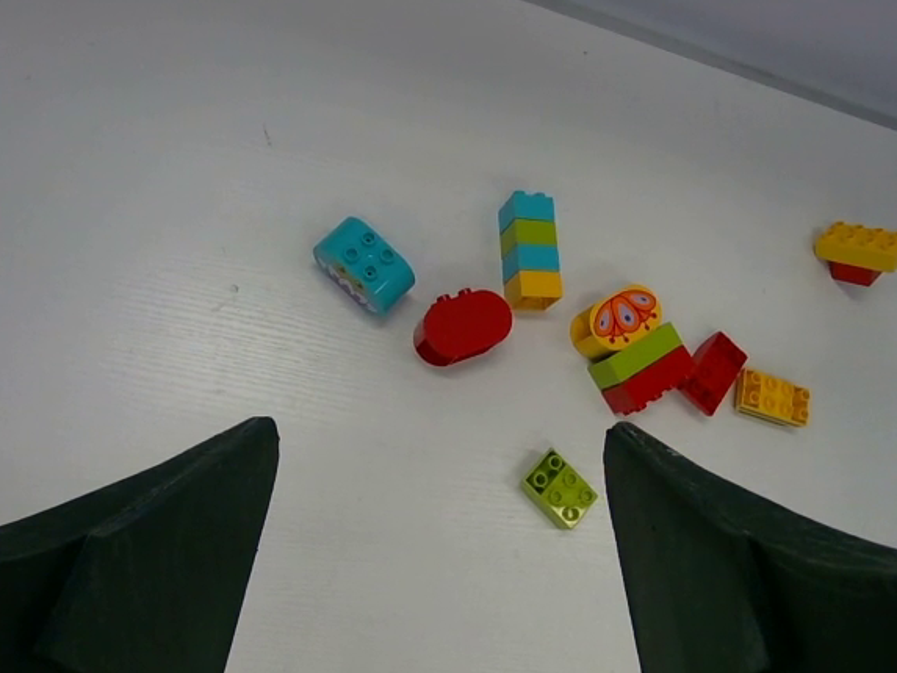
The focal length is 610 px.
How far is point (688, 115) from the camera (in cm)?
54.2
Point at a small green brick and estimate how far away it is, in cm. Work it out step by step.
Location: (553, 485)
Endpoints: (536, 468), (583, 516)
Apparent size = sqrt((583 - 536)**2 + (516 - 468)**2) = 67 px
Actual size ~ 4.6 cm
Depth = focal length * actual size / apparent size = 610 * 4.6 / 67 = 41.9 cm
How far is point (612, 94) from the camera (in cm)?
52.2
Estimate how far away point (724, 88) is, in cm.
56.2
